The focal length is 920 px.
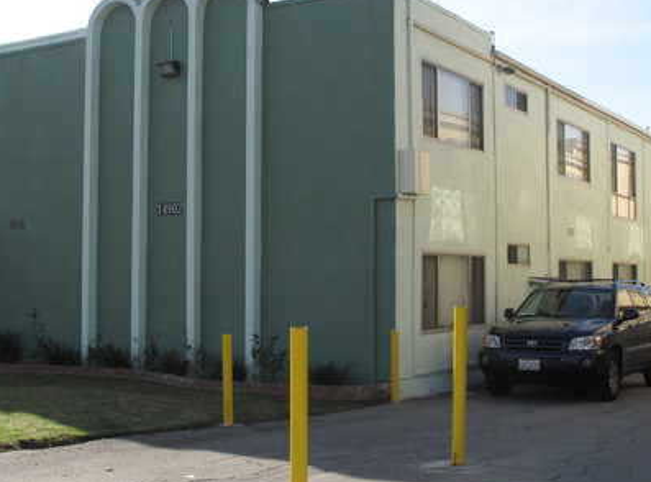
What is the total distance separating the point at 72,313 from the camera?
57.4 feet

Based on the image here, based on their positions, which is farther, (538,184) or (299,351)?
(538,184)

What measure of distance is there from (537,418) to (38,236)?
35.2ft

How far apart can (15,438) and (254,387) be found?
5081mm

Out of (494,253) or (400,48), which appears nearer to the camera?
(400,48)

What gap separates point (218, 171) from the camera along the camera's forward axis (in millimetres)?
15669

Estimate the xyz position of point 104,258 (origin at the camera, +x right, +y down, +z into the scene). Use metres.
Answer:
(-4.11, 0.32, 17.13)

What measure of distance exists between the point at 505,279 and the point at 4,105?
10.8 m

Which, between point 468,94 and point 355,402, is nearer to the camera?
point 355,402

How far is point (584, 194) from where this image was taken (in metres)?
22.9

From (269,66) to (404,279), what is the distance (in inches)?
168

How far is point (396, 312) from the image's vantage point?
1390cm

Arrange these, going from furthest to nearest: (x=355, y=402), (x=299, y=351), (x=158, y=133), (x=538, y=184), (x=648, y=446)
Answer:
1. (x=538, y=184)
2. (x=158, y=133)
3. (x=355, y=402)
4. (x=648, y=446)
5. (x=299, y=351)

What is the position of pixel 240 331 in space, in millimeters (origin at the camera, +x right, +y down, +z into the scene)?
(-1412, 1505, 15291)

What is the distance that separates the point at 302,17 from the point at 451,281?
16.9ft

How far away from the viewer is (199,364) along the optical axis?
15334 millimetres

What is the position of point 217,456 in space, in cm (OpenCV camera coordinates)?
(-106, 211, 909)

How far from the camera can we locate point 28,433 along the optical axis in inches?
391

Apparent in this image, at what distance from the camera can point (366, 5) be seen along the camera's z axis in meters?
14.3

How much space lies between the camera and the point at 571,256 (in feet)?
71.4

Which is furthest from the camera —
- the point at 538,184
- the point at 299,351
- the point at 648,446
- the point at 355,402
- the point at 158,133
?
the point at 538,184

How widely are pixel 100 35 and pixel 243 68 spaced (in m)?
3.55

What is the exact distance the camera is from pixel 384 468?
845 centimetres
